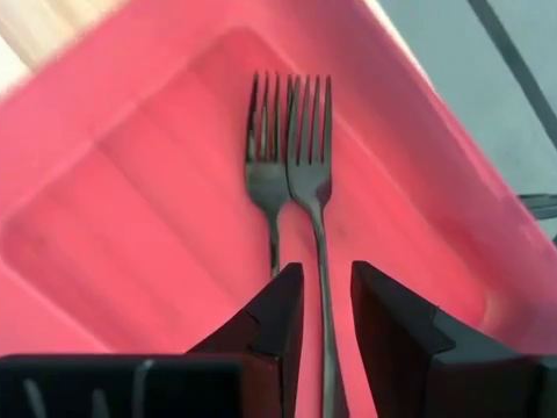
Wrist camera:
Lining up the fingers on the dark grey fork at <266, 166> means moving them 1.0 inches left and 0.4 inches up.
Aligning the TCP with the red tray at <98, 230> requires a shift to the left.
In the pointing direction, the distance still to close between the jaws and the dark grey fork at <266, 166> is 3.7 inches.
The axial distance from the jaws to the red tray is 2.6 inches.
